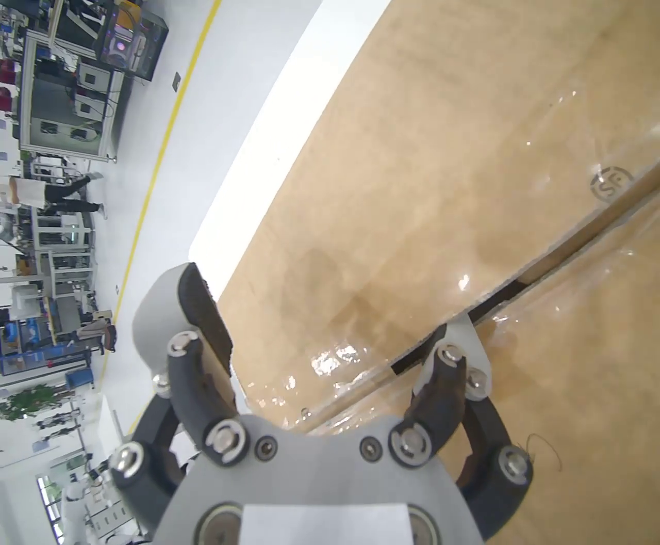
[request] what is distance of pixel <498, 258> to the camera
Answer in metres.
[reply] 0.085
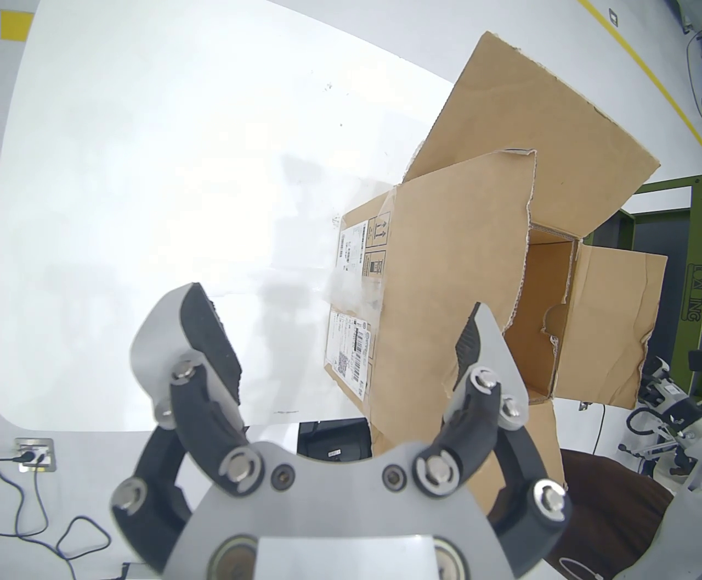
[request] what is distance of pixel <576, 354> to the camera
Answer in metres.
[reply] 0.343
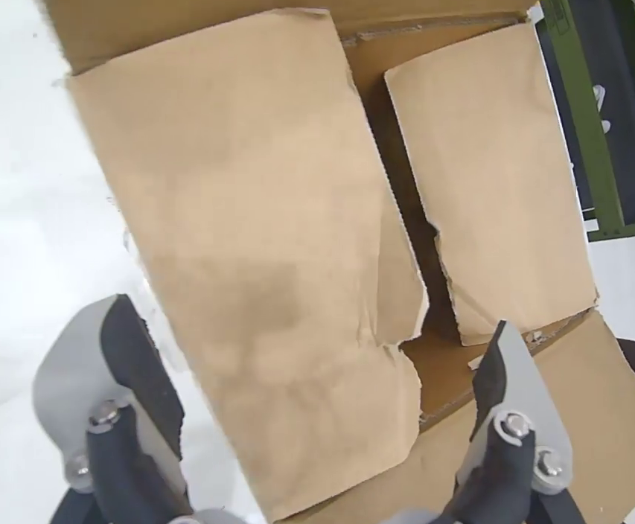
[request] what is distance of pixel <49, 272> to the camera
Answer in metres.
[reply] 0.280
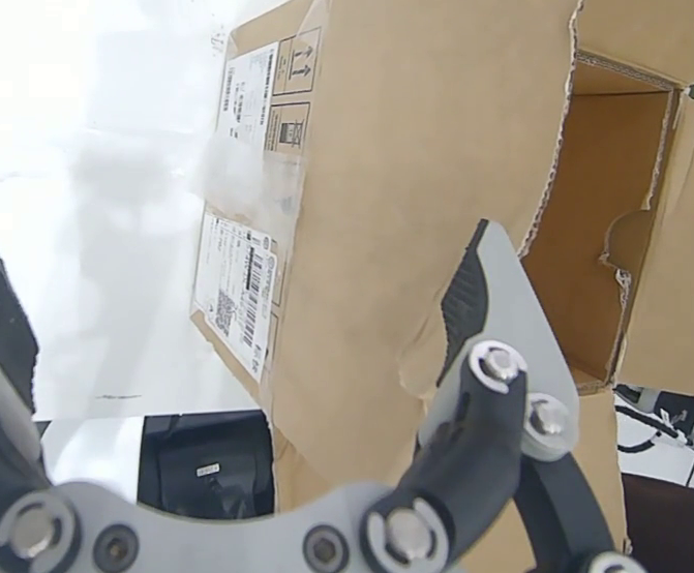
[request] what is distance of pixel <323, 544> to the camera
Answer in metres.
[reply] 0.069
